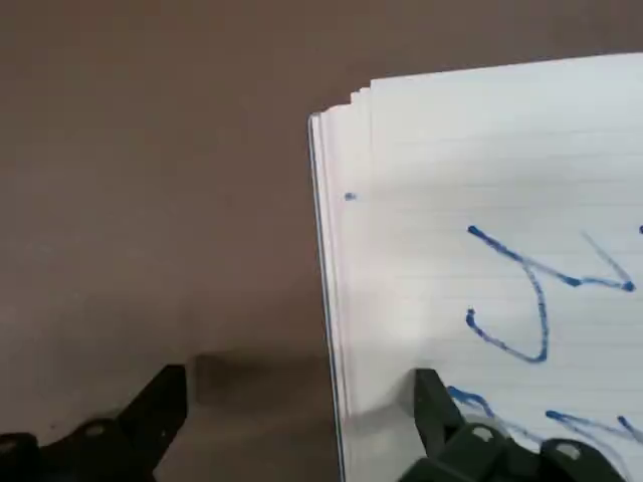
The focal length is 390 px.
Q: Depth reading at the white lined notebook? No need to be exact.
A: roughly 5in
